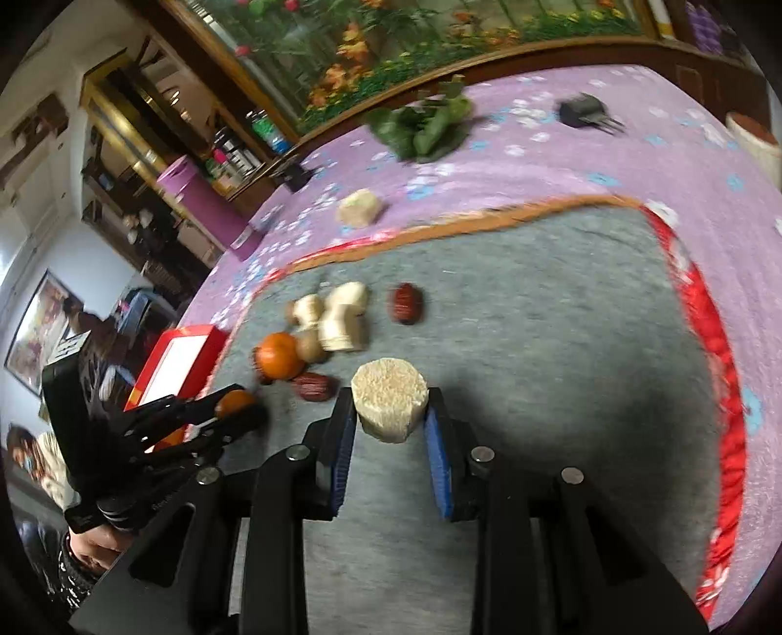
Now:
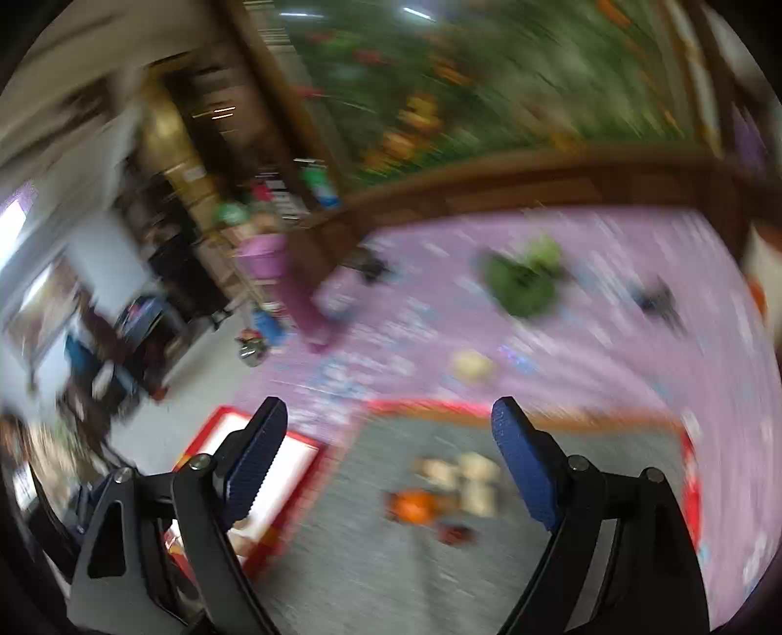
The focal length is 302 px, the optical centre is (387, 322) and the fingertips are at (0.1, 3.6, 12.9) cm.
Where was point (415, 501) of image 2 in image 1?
[266, 346]
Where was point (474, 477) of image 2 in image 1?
[333, 304]
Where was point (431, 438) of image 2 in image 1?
[315, 286]
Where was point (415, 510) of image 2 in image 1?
[265, 355]
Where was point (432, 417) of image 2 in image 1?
[314, 265]
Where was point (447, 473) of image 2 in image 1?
[307, 308]
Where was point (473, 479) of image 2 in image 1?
[332, 306]
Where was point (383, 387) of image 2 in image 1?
[285, 261]
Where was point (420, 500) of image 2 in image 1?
[269, 343]
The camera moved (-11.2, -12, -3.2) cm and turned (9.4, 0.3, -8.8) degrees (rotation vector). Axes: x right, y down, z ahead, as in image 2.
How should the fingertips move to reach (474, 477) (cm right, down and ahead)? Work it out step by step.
Match in image 1: (333, 304)
Lens distortion: too large to triangulate
Depth ≈ 23.1 cm
Right of the camera ≈ 7.6 cm
Down from the camera ≈ 13.7 cm
Offset = (right, down, depth) - fingertips = (7.6, 13.7, 23.1) - (0.1, 3.6, 12.9) = (7.5, 10.1, 10.2) cm
Would the fingertips close on that exact spot? no
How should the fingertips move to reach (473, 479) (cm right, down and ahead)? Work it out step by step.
Match in image 1: (332, 306)
Lens distortion: too large to triangulate
Depth ≈ 23.0 cm
Right of the camera ≈ 7.5 cm
Down from the camera ≈ 13.8 cm
Offset = (right, down, depth) - fingertips = (7.5, 13.8, 23.0) - (0.1, 3.6, 12.9) = (7.4, 10.2, 10.1) cm
Would the fingertips close on that exact spot? no
